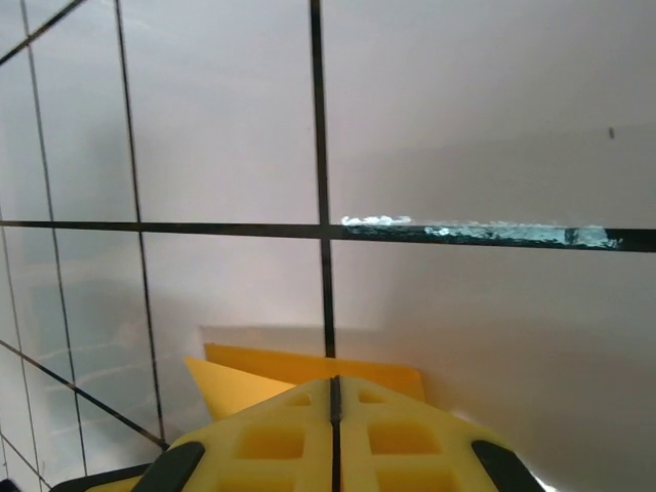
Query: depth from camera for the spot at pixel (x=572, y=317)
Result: approximately 7.6 cm
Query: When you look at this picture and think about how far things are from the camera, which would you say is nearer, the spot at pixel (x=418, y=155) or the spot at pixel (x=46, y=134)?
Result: the spot at pixel (x=418, y=155)
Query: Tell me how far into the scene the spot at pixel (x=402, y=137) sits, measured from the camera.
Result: approximately 9.2 cm
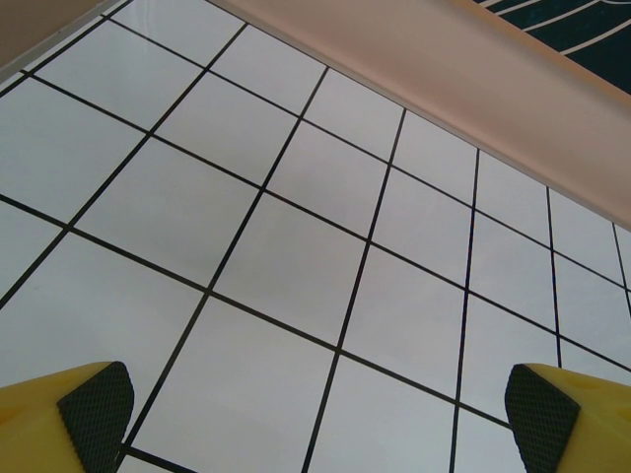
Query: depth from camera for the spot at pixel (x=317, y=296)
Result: approximately 29.2 cm
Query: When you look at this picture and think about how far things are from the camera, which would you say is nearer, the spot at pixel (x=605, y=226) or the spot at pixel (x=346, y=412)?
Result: the spot at pixel (x=346, y=412)
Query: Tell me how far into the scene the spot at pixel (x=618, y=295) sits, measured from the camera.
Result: approximately 41.6 cm
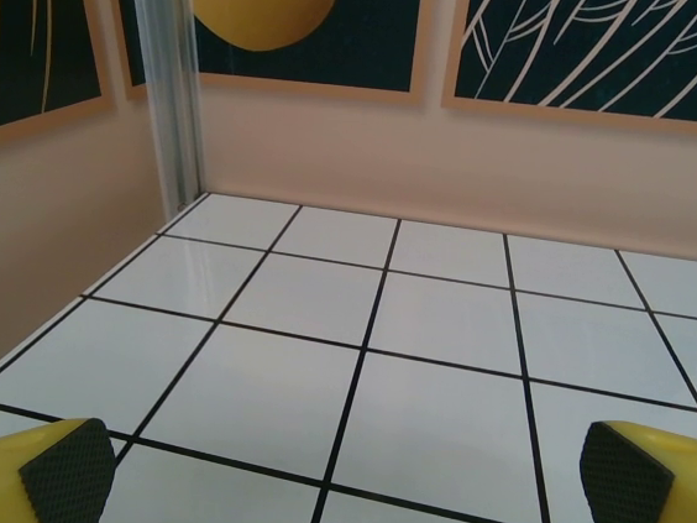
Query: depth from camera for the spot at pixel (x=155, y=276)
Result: approximately 37.1 cm
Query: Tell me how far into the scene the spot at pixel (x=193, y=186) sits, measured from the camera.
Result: approximately 52.6 cm
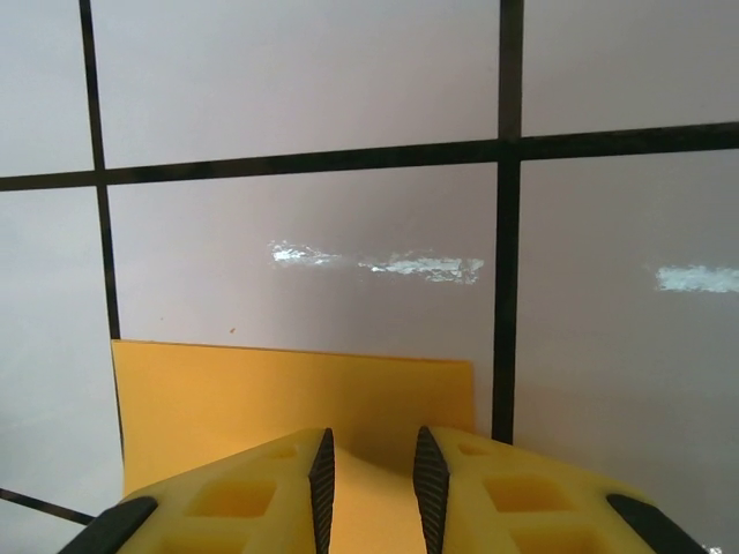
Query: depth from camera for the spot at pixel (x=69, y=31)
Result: approximately 11.2 cm
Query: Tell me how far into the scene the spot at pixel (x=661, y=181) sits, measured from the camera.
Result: approximately 7.2 cm
